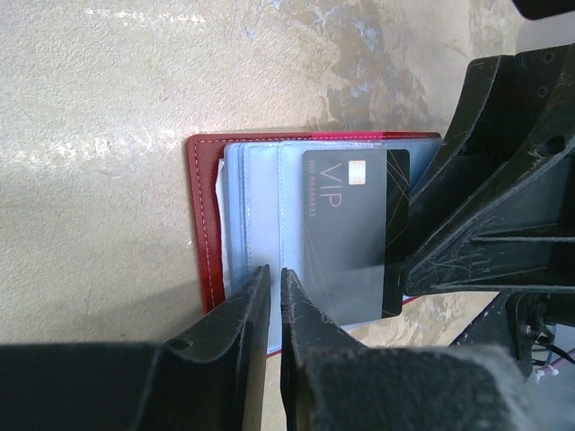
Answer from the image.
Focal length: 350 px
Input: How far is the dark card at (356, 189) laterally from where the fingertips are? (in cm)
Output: 3.7 cm to the right
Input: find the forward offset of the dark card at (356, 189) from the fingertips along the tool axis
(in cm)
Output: 3.6 cm
